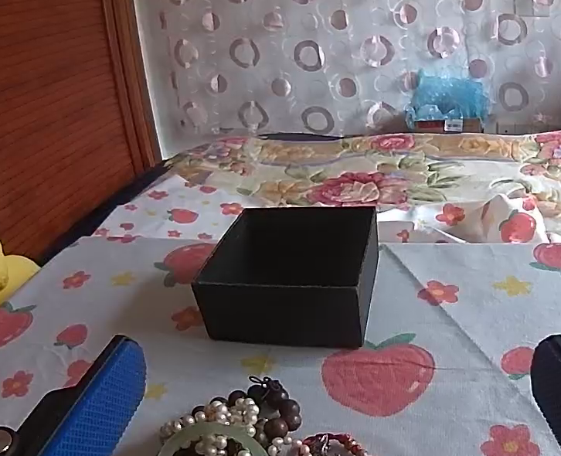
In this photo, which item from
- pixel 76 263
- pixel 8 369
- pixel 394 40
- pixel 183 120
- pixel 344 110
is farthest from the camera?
pixel 183 120

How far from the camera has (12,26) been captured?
94.1cm

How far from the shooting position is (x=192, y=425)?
25.1cm

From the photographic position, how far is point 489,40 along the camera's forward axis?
1848 millimetres

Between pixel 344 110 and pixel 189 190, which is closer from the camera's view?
pixel 189 190

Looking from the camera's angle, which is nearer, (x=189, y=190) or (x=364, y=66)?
(x=189, y=190)

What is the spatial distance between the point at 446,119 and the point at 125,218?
1.416 meters

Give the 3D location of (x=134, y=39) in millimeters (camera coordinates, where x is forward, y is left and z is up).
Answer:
(2234, 769, 952)

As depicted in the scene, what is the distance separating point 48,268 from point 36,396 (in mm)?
228

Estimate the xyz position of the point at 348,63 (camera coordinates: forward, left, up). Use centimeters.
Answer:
(207.2, -30.2, 75.0)

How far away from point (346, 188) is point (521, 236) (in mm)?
589

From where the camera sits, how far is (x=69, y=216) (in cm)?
119.6

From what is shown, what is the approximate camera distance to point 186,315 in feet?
1.349

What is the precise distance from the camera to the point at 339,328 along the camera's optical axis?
33.4 cm

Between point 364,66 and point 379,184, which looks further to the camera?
point 364,66

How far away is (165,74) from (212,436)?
2349mm

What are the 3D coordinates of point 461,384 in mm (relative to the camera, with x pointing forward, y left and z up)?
(289, -118, -106)

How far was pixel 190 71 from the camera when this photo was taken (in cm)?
229.9

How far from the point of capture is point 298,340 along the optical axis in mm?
350

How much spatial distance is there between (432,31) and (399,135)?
0.767 m

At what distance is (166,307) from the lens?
0.427 metres

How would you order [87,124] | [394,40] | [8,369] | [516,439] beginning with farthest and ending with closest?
[394,40] > [87,124] > [8,369] > [516,439]

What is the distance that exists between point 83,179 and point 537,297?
3.938 feet
